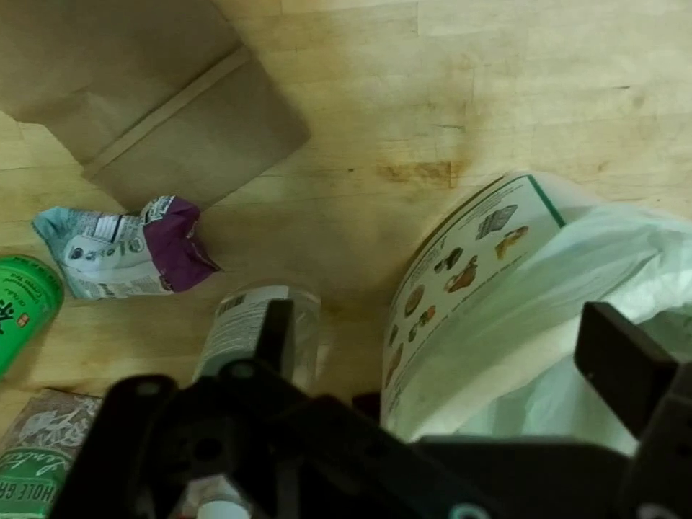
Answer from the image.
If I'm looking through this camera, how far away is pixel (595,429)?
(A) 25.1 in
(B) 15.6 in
B
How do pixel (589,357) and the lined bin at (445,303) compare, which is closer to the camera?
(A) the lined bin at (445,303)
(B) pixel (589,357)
B
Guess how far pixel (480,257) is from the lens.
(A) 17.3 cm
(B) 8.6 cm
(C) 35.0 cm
C
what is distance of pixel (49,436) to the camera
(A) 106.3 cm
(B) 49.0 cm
B
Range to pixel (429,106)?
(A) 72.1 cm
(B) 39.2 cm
B
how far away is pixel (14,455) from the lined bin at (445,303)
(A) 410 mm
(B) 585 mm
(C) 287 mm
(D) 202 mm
A
